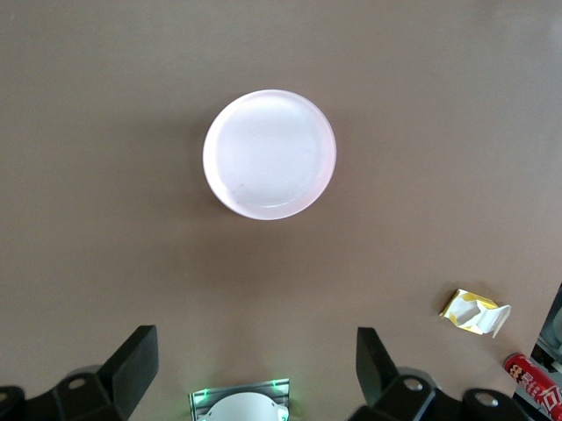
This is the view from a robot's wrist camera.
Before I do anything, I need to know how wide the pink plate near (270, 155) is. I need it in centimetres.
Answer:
18.7 cm
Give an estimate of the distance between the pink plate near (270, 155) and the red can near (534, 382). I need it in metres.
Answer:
0.733 m
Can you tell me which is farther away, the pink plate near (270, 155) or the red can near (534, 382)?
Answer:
the red can
